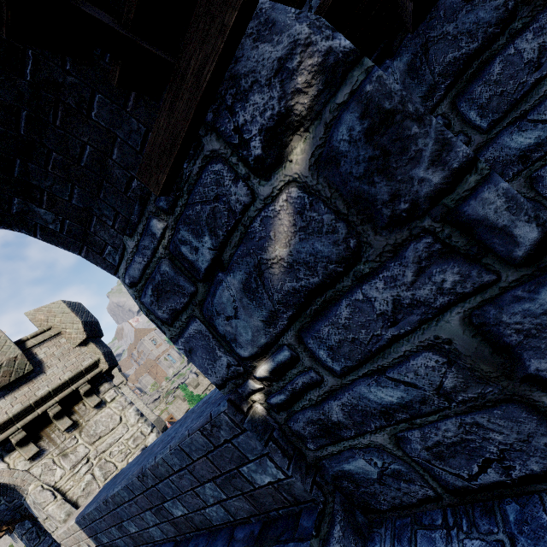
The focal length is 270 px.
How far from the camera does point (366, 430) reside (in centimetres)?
184

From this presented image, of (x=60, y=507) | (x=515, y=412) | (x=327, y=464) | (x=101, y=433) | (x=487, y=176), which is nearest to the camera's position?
(x=487, y=176)

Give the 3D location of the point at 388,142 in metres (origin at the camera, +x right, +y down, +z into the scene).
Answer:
(0.50, -0.58, 1.20)

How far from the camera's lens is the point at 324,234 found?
4.81ft

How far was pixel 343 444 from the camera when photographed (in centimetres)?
198

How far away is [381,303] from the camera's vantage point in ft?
4.84

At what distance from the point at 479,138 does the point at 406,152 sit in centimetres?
169

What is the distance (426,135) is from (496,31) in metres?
1.79

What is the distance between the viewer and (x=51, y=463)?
329 inches

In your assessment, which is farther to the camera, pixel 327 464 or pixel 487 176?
pixel 327 464

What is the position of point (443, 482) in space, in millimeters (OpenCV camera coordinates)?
(1078, 1328, 1738)

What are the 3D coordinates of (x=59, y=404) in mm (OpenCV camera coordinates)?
(-7308, 4478, 9336)

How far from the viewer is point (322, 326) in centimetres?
168

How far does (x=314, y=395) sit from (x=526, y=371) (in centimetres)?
118

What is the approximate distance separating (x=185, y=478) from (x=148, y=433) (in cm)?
924

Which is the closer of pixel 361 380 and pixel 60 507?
pixel 361 380

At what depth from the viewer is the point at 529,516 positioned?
1476 mm

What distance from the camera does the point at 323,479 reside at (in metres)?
2.18

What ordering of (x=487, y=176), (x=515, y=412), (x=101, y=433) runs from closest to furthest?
(x=487, y=176), (x=515, y=412), (x=101, y=433)

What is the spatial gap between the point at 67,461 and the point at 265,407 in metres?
10.3

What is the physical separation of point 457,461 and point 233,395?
5.04 ft

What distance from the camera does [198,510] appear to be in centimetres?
298
